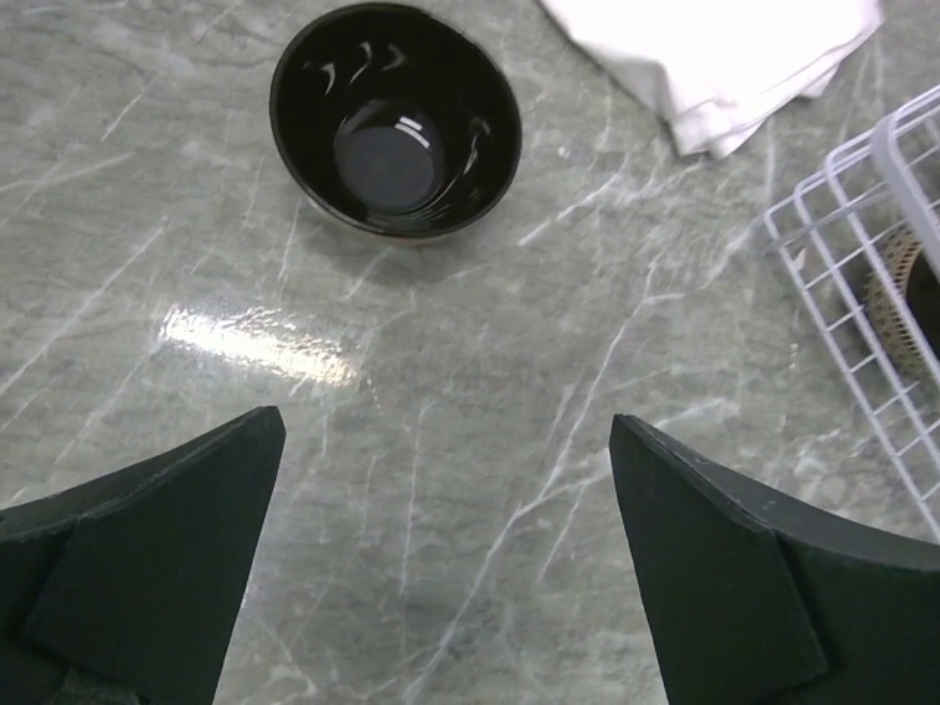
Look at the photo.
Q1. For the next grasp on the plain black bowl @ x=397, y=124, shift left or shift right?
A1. left

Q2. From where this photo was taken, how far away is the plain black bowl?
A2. around 12.0 in

